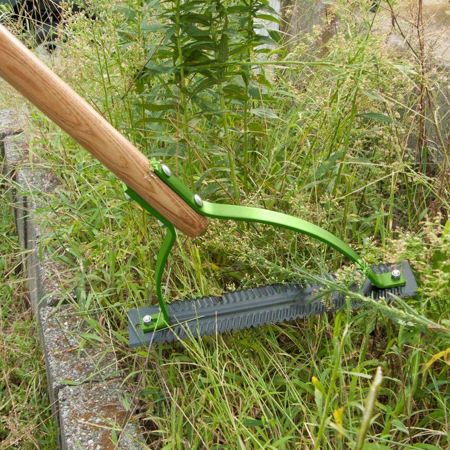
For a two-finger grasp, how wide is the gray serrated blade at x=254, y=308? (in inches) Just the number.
1.8
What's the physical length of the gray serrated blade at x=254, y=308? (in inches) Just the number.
14.8
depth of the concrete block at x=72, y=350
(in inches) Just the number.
42.7
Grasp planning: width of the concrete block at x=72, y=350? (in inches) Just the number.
3.4
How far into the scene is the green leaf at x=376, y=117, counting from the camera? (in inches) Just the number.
40.7
